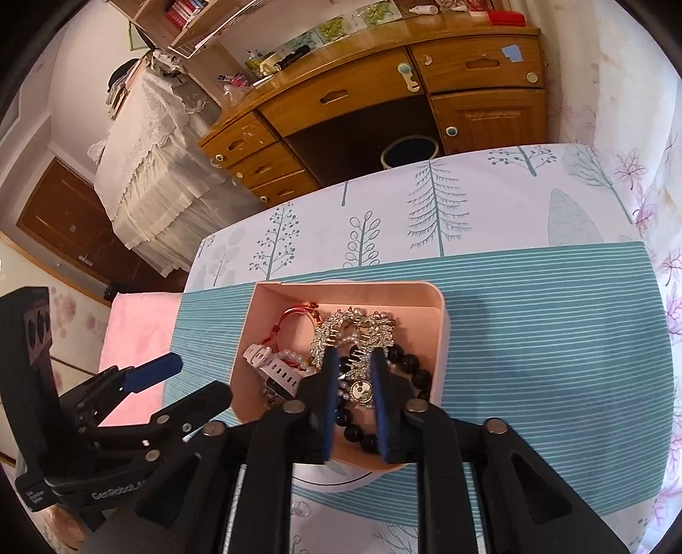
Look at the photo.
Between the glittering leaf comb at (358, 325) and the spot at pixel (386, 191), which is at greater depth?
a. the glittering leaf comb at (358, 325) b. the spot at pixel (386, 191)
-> b
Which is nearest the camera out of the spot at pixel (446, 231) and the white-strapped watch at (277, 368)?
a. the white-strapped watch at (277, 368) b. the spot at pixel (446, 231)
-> a
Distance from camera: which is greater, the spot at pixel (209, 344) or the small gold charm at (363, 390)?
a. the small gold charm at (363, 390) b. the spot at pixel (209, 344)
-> b
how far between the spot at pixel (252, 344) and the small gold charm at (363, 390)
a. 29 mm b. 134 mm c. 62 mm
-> b
